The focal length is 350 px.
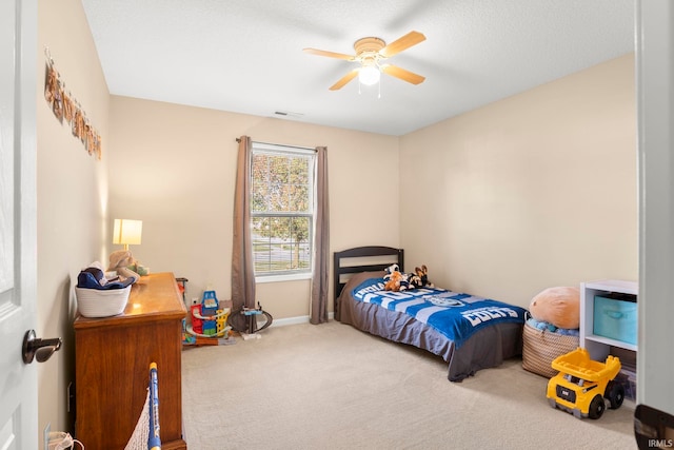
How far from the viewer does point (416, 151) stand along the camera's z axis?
5.01 meters

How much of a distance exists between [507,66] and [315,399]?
10.2 ft

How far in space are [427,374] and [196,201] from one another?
119 inches

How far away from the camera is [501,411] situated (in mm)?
2443

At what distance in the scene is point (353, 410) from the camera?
8.10 ft

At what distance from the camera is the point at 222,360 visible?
3.33 m

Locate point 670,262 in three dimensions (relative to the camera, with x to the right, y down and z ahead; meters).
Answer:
(0.42, 0.05, 0.44)

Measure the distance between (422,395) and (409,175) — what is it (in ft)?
10.6

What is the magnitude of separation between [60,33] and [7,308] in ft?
5.16

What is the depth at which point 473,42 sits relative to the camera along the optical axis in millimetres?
2551

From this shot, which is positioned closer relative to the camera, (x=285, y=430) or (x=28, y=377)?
(x=28, y=377)

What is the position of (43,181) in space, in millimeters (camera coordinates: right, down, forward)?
(-1150, -169, 1367)

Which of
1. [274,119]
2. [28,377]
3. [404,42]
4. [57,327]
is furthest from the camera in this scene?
[274,119]

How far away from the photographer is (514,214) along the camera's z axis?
3645mm

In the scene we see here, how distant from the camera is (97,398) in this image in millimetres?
1596

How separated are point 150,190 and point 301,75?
2053mm

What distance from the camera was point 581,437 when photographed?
2.14 meters

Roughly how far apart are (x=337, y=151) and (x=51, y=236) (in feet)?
12.3

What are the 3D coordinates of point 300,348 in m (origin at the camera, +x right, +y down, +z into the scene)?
(-0.38, 1.30, 3.68)

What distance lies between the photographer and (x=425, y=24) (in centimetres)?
235

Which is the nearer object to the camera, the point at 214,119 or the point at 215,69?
the point at 215,69

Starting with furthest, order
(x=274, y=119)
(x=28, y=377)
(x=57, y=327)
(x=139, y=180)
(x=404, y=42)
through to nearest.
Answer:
(x=274, y=119) → (x=139, y=180) → (x=404, y=42) → (x=57, y=327) → (x=28, y=377)

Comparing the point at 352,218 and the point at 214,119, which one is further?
the point at 352,218
